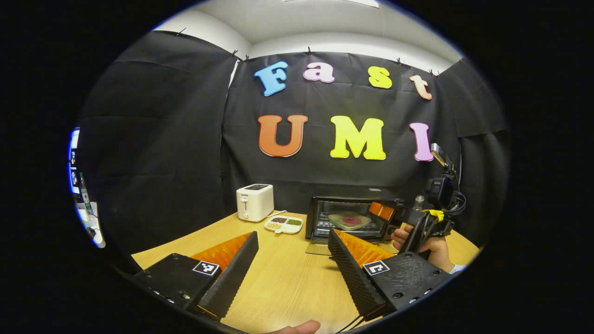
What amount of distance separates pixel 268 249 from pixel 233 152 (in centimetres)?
67.9

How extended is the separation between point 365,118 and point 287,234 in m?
0.813

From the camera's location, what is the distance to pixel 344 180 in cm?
75.6

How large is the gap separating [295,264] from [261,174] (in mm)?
616

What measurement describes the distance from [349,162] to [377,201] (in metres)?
0.397

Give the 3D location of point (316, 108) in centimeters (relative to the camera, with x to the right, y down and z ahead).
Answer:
(13.4, -42.7, 82.2)

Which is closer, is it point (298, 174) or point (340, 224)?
point (340, 224)

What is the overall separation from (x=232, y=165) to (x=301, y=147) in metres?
0.456

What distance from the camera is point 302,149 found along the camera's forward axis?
816 mm

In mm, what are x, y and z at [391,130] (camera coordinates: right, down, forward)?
(575, -267, 712)

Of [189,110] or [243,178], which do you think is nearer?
[189,110]

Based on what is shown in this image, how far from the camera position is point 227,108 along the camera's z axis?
823mm

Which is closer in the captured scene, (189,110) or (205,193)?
(189,110)

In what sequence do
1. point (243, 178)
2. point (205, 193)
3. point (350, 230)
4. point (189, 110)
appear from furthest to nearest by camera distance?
point (243, 178), point (205, 193), point (189, 110), point (350, 230)

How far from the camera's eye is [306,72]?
2.674 ft

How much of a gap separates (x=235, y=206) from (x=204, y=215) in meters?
0.226

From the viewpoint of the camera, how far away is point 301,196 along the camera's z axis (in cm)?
80.1

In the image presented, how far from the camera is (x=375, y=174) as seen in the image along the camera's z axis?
71.6 centimetres

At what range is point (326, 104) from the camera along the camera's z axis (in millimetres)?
813

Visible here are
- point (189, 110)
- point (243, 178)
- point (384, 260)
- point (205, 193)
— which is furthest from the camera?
point (243, 178)

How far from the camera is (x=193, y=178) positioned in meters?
0.673

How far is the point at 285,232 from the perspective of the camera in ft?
1.690

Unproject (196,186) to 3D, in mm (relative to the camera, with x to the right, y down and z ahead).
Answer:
(-545, 104, 694)
